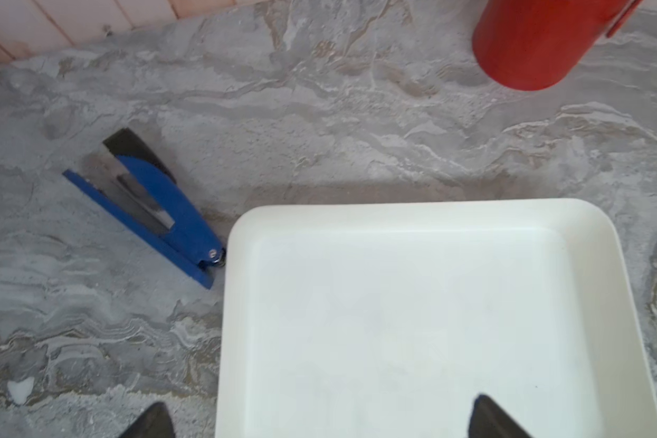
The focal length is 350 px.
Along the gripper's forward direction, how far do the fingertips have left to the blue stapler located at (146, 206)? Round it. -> 8 in.
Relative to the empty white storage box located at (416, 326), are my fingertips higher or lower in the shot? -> Lower.
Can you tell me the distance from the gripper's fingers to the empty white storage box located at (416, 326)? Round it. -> 7 in.
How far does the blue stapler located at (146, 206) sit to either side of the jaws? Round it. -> 5 in to the left.
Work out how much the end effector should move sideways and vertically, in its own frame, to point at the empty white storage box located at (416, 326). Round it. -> 3 in to the right / 4 in down.
